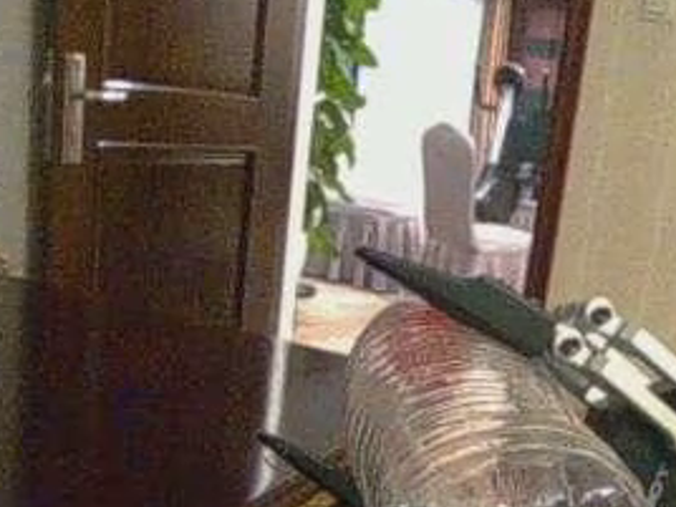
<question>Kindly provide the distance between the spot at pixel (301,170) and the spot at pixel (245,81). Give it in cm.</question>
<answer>Around 47.6 centimetres.</answer>
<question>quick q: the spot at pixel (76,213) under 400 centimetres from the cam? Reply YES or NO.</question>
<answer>YES.</answer>
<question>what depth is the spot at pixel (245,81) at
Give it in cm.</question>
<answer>That's 276.7 centimetres.</answer>
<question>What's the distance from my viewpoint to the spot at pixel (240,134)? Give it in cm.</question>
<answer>Estimated at 278.9 centimetres.</answer>
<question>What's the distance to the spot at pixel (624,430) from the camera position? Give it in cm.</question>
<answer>Roughly 30.2 centimetres.</answer>
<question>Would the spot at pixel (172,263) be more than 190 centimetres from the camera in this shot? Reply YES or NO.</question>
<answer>YES.</answer>
